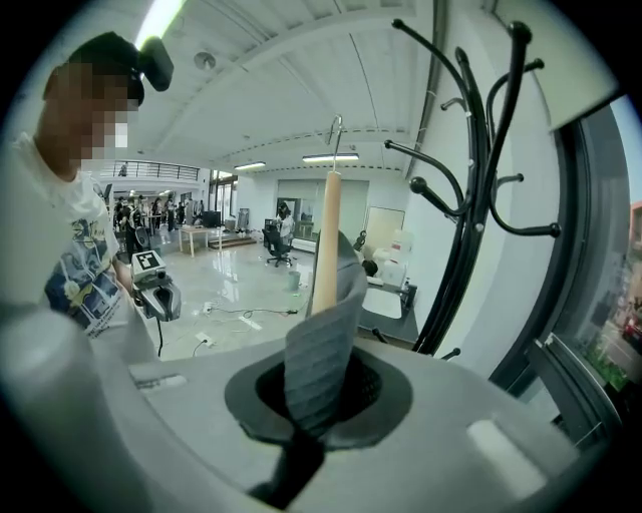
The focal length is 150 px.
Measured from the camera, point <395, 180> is 3768 mm away.
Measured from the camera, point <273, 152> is 3365 mm away.
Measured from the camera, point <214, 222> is 3979 mm away.
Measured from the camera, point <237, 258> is 3714 mm away.
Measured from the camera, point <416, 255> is 1488 mm away.
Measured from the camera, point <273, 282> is 2845 mm away.
